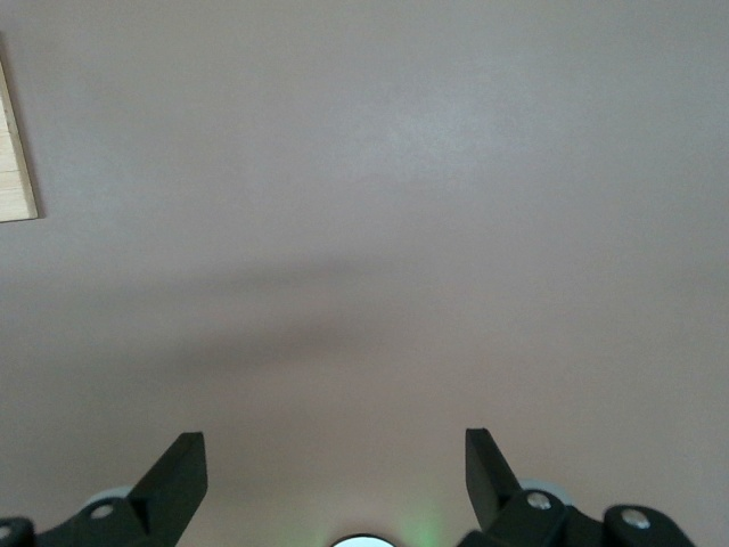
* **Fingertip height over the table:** 461 mm.
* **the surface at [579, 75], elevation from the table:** 0 mm.
